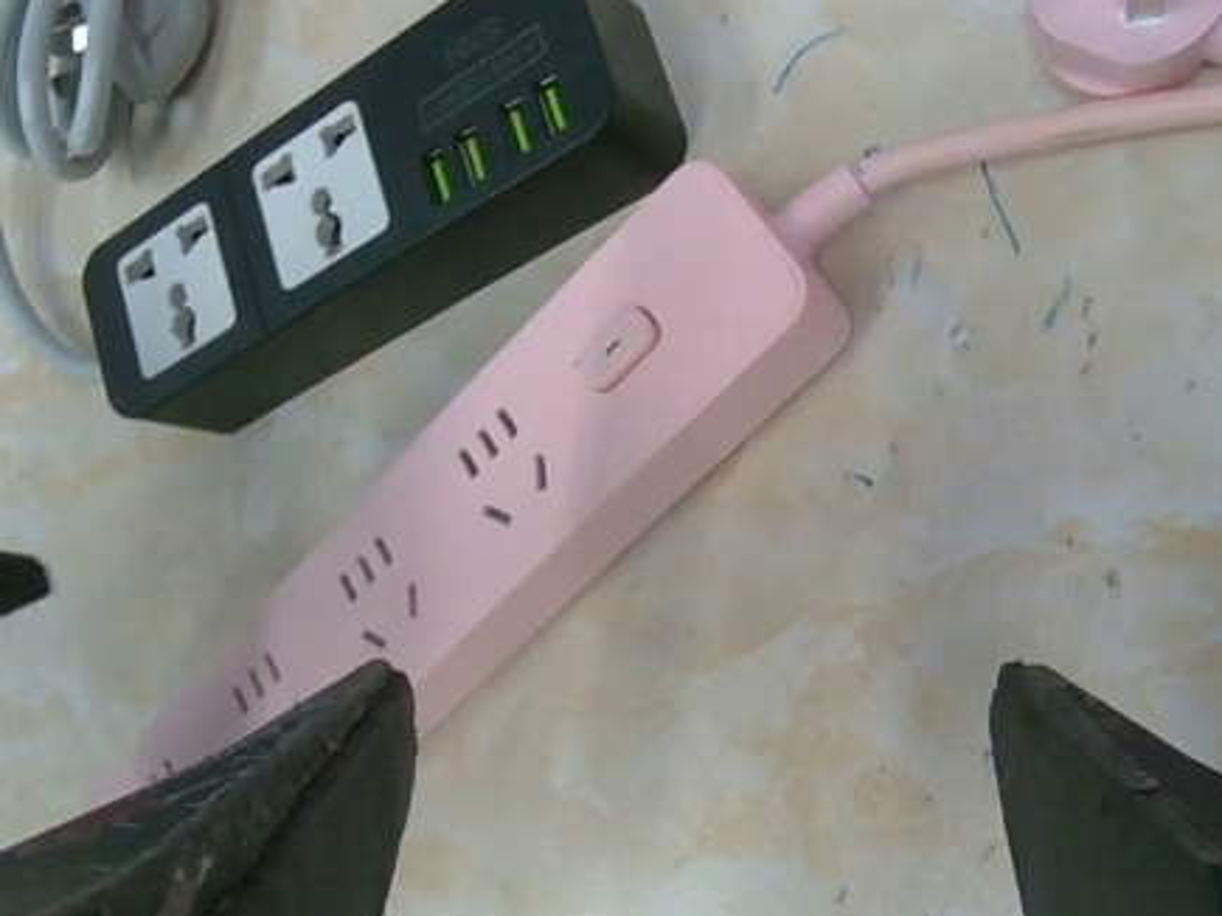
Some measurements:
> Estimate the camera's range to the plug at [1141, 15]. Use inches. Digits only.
8.4
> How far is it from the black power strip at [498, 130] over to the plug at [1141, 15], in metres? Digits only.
0.130
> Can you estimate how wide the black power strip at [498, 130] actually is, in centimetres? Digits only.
5.6
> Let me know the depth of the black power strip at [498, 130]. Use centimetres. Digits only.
25.7
